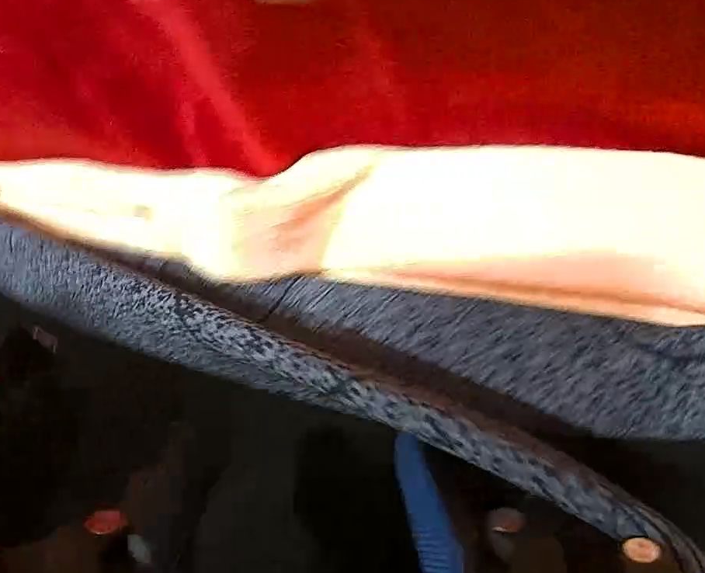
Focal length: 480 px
[request] What distance is pixel (654, 300) from the camera at (metres)? Roughly is fine. Format: JSON
[reply] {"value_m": 0.12}
[request] is pixel (188, 262) nearer to camera compared to pixel (588, 14)
Format: JSON
[reply] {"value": false}
[request] I'd like the distance from the camera to pixel (442, 526). I need it in metres. Roughly is fine. Format: JSON
[reply] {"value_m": 0.08}
[request] Tell me how far into the scene pixel (428, 331) sits, measured from the camera. I need it in metres. Roughly is fine. Format: JSON
[reply] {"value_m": 0.14}
[request] Work out how far pixel (293, 231) is from the camera's viewpoint. I need it in metres. Roughly is fine. Format: JSON
[reply] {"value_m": 0.16}
[request] Could you estimate how far pixel (194, 182) is from the camera (metres)? Roughly is fine. Format: JSON
[reply] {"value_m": 0.19}
[request] What distance separates pixel (194, 182) from pixel (654, 300) (metres)? Roughly is fine. Format: JSON
[reply] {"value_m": 0.17}
[request] What distance is there between pixel (588, 14) and pixel (428, 331) (metres)? Roughly is fine. Format: JSON
[reply] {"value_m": 0.10}
